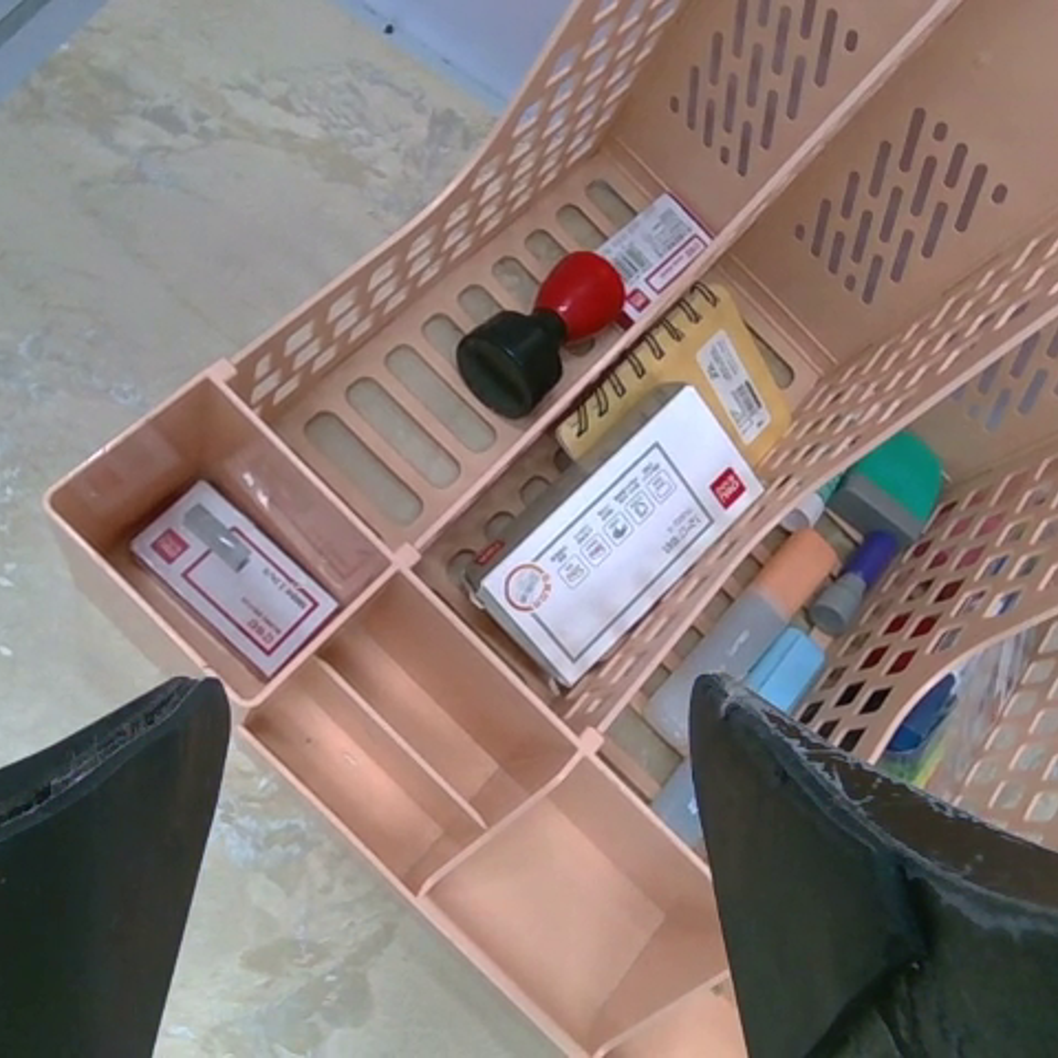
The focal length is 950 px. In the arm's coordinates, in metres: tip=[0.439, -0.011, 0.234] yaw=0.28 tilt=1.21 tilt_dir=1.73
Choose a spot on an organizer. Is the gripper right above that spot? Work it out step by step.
Organizer: pixel (986, 252)
Going straight down, the gripper lands at: (305, 796)
Gap right in the picture ≈ 0.237 m
Gap up in the picture ≈ 0.205 m
Picture right, in the arm's axes = (cos(yaw), sin(yaw)) = (cos(0.28), sin(0.28)) = (0.961, 0.276)
Picture up, in the arm's axes = (-sin(yaw), cos(yaw)) = (-0.276, 0.961)
Move = gap right · picture right + gap up · picture up = 0.237 · (0.961, 0.276) + 0.205 · (-0.276, 0.961) = (0.171, 0.262) m
Target = tip + move = (0.439, -0.011) + (0.171, 0.262) = (0.610, 0.251) m
Length of the move = √(0.171² + 0.262²) = 0.313 m
Lined up (within 0.02 m)? 0.313 ≥ 0.02, so no
